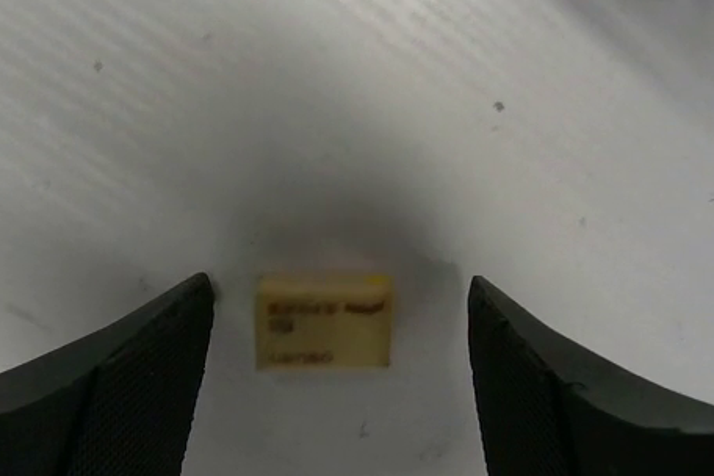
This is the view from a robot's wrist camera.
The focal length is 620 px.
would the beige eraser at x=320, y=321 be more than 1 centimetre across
Yes
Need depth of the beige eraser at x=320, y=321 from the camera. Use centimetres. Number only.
14.3
